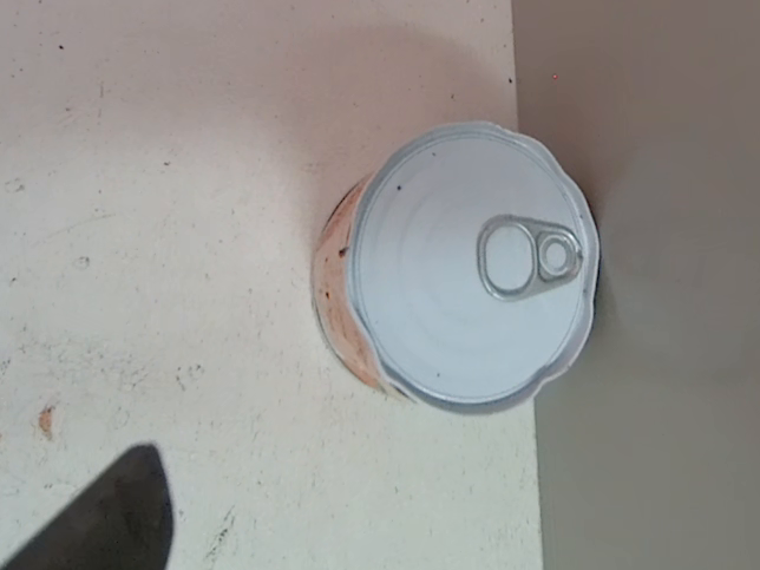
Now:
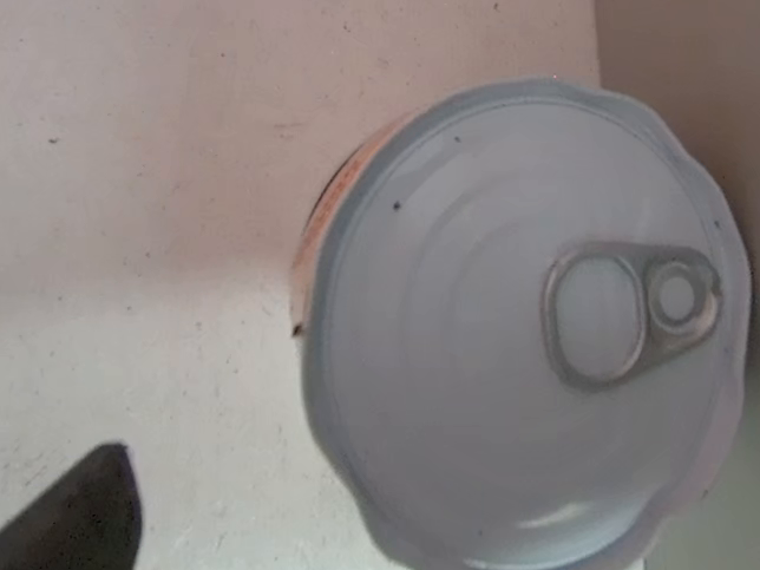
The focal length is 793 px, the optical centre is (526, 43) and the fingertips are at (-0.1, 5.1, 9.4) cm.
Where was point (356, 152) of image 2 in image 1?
[359, 181]
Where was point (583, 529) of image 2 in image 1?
[500, 380]
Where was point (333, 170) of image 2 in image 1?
[343, 194]
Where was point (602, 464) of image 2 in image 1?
[511, 343]
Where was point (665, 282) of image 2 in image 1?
[549, 243]
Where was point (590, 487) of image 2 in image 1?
[503, 354]
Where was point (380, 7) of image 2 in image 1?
[377, 91]
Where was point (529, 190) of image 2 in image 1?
[472, 184]
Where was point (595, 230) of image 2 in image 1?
[510, 210]
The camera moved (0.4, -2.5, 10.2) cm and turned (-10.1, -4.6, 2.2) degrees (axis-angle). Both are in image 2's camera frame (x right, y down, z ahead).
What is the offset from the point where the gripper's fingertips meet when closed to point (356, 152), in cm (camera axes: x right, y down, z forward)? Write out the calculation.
In image 1: (359, 181)
Lens distortion: small
Without the rotation = (359, 181) rotated by (10.1, 4.6, -2.2) degrees = (429, 44)
Disparity in y = 44 - 152 = -108 px
Pixels from centre = 44 - 43 = 1 px
Depth = (focal length · move down - pixels from centre · move ahead) / disparity = (793 · (-2.5) - 1 · 10.2) / (-108) = (-1982.5 - 10.2) / (-108) = -1992.7 / (-108) = 18.5 cm
Right of the camera = (x - centre x) · depth / focal length = (356 - 526) · 18.5 / 793 = -4.0 cm
Down from the camera = (y - centre y) · depth / focal length = (152 - 43) · 18.5 / 793 = 2.5 cm
From the fingertips = (right, down, depth) - fingertips = (-4.0, 2.5, 18.5) - (-0.1, 5.1, 9.4) = (-3.9, -2.6, 9.1) cm
Between the fingers? no
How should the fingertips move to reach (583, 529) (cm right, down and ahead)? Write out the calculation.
In image 1: (500, 380)
Lens distortion: small
Without the rotation = (500, 380) rotated by (10.1, 4.6, -2.2) degrees = (573, 225)
Disparity in y = 225 - 529 = -304 px
Pixels from centre = 225 - 43 = 182 px
Depth = (focal length · move down - pixels from centre · move ahead) / disparity = (793 · (-2.5) - 182 · 10.2) / (-304) = (-1982.5 - 1856.4) / (-304) = -3838.9 / (-304) = 12.6 cm
Right of the camera ≈ 0.9 cm
Down from the camera ≈ 7.2 cm
From the fingertips = (right, down, depth) - fingertips = (0.9, 7.2, 12.6) - (-0.1, 5.1, 9.4) = (1.0, 2.1, 3.2) cm
Between the fingers? no
